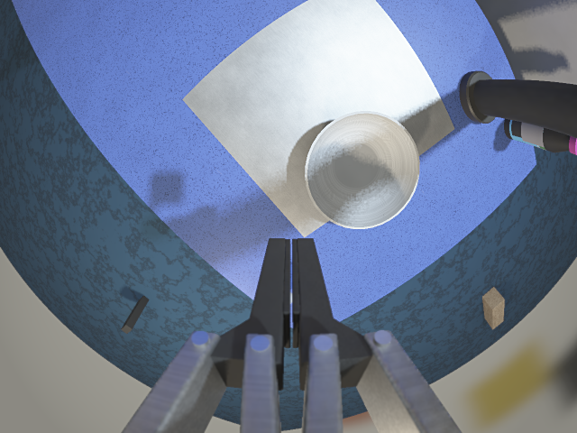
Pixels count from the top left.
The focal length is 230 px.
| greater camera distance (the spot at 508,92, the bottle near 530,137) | the bottle near 530,137 |
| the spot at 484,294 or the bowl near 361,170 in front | the bowl near 361,170 |
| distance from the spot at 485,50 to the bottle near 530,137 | 6.6 inches |
